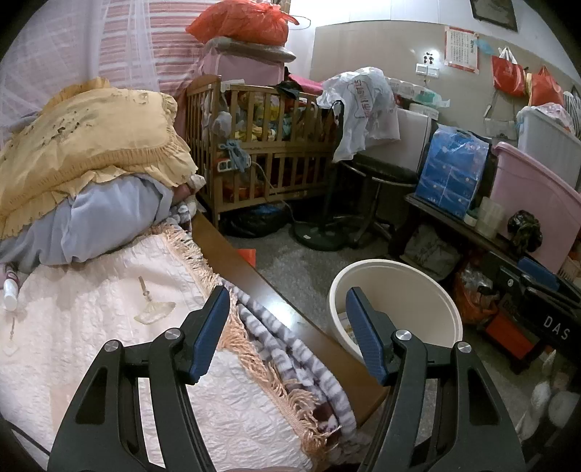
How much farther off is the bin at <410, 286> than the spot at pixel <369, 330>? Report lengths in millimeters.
351 mm
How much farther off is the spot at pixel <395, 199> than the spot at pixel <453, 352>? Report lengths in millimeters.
1235 mm
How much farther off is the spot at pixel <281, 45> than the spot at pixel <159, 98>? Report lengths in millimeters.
491 mm
